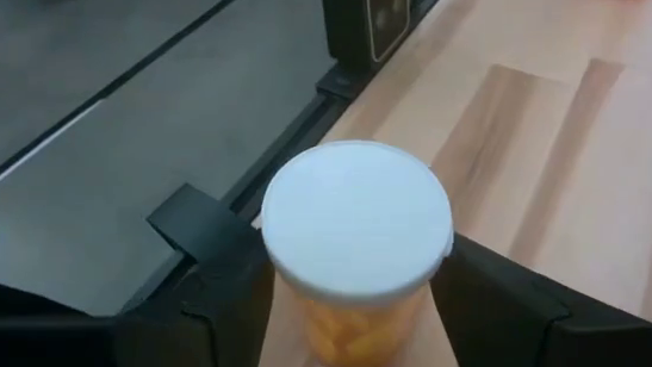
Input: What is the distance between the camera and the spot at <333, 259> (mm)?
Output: 82
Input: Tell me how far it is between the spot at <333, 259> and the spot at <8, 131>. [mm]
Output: 1970
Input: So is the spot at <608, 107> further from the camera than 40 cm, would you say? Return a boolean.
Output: false
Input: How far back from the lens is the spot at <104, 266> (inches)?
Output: 44.0
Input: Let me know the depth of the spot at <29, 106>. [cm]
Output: 162.4
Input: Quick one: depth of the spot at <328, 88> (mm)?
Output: 216
